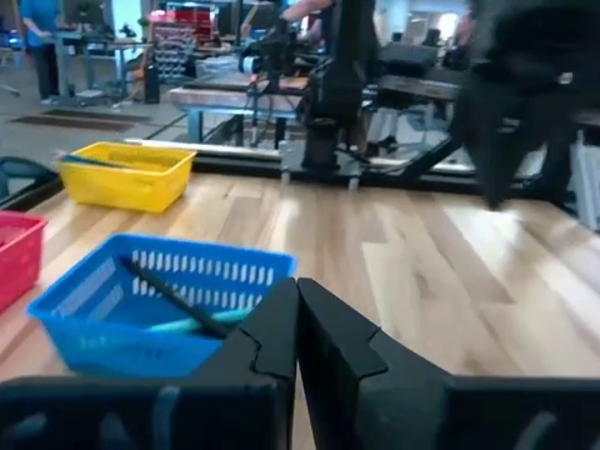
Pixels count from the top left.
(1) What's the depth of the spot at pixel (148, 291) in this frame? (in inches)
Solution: 13.0 in
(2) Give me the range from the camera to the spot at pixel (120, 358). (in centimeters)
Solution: 23.6 cm
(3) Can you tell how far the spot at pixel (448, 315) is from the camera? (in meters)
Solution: 0.359 m
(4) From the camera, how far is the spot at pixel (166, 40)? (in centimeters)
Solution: 432.6 cm
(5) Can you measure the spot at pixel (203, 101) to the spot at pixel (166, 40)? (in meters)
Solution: 3.334 m
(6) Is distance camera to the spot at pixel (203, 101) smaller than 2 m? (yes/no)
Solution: yes
